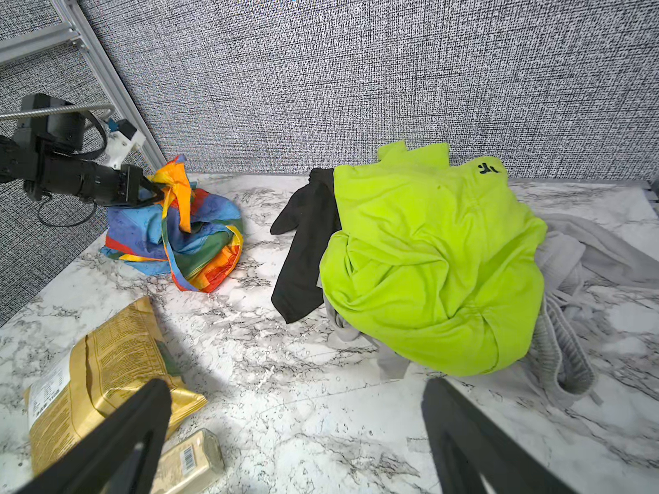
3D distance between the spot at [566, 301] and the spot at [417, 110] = 15.7 in
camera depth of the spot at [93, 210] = 26.7 in
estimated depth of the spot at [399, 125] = 23.8 in
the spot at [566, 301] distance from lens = 14.1 in
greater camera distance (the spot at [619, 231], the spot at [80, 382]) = The spot at [619, 231]
